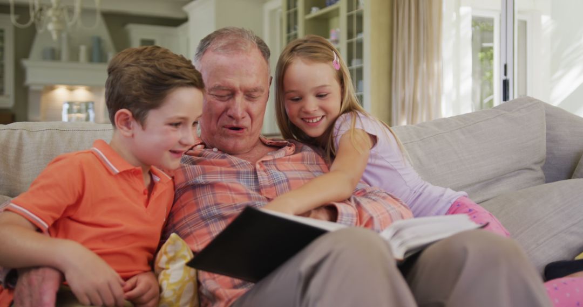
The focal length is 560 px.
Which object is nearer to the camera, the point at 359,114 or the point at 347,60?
the point at 359,114

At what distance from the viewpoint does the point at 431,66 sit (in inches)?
198

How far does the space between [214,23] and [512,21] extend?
12.9 ft

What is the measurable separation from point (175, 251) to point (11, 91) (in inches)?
323

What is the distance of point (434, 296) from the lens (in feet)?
3.09

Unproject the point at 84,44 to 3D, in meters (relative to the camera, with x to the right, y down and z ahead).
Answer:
(-3.23, -1.70, 8.69)

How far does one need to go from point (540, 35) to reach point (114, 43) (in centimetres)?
673

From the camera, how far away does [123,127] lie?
1.15 metres

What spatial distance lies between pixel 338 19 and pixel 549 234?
15.8ft

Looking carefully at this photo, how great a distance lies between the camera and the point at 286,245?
3.03 feet

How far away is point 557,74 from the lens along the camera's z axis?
4.55m

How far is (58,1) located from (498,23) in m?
4.04

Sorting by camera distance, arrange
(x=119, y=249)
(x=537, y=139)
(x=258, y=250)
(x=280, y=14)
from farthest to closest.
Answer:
1. (x=280, y=14)
2. (x=537, y=139)
3. (x=119, y=249)
4. (x=258, y=250)

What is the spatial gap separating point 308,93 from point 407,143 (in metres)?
0.51

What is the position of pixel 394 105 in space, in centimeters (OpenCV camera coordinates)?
(101, -47, 543)

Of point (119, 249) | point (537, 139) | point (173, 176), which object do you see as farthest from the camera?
point (537, 139)

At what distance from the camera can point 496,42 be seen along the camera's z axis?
493 cm

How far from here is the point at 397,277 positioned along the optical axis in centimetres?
82

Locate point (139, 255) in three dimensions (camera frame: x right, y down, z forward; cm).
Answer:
(-31, 21, 115)

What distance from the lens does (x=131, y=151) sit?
1.17 metres

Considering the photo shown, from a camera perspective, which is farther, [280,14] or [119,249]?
[280,14]

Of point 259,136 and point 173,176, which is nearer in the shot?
point 173,176

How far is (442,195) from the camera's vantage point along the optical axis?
1607 mm
